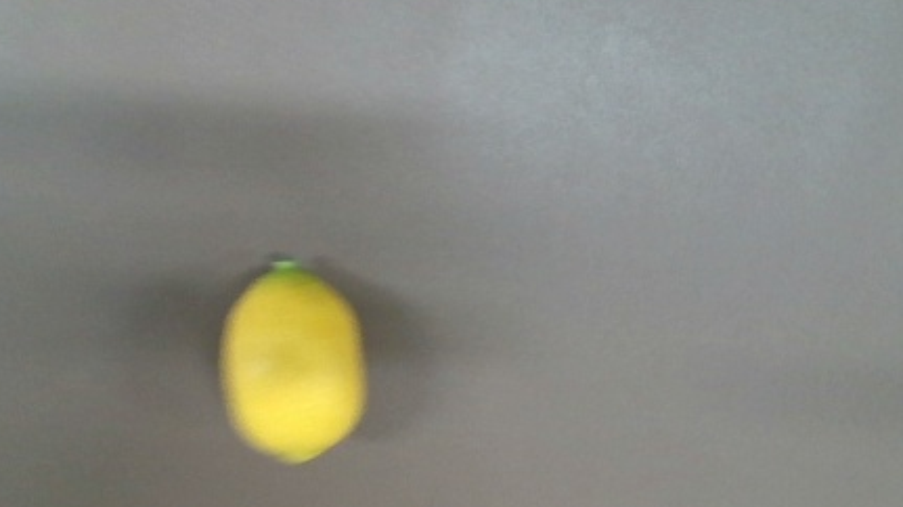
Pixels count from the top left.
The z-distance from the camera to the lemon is 352 millimetres.
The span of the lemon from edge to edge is 65 millimetres.
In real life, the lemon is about 91 millimetres long.
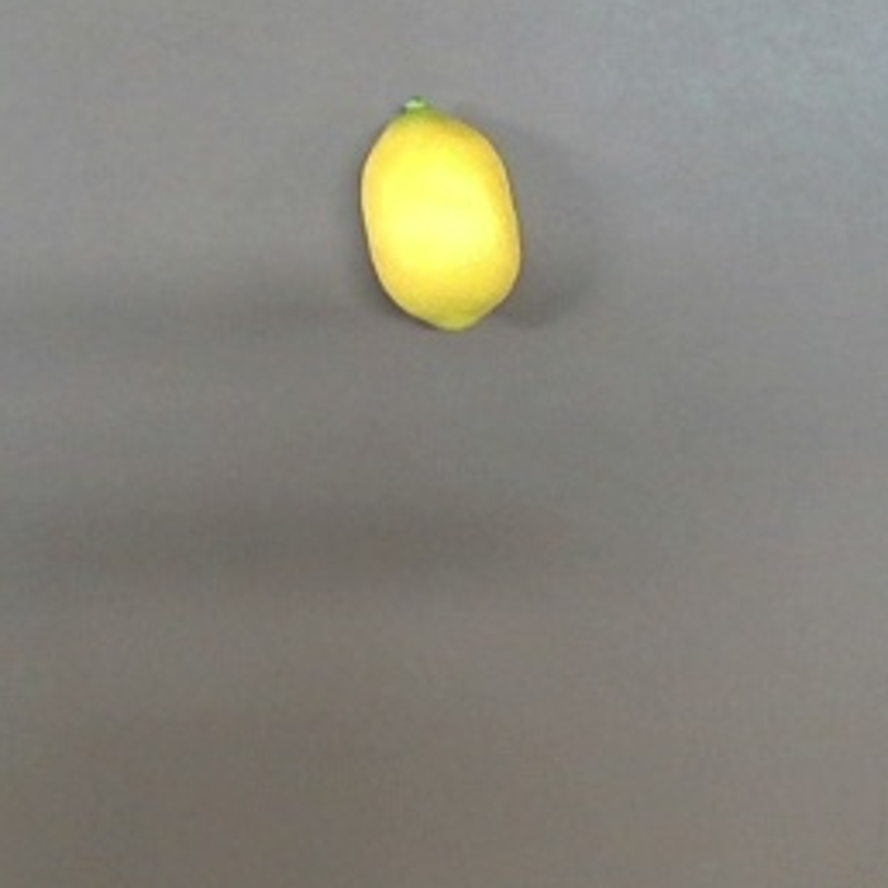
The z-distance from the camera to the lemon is 509 millimetres.
